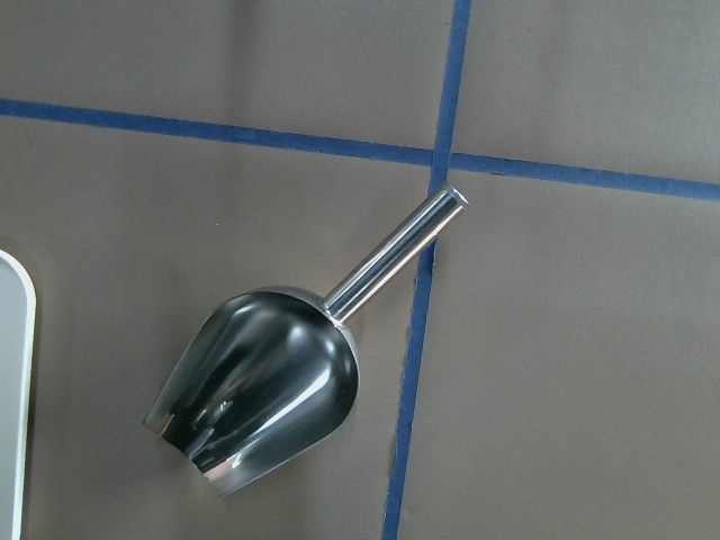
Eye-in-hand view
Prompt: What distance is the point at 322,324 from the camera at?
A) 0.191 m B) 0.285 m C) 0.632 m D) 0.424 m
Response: B

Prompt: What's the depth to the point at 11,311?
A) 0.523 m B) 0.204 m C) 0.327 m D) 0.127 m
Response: C

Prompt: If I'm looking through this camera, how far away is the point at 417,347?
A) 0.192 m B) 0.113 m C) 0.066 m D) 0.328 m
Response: D

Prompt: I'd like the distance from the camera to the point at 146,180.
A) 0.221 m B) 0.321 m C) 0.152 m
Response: B

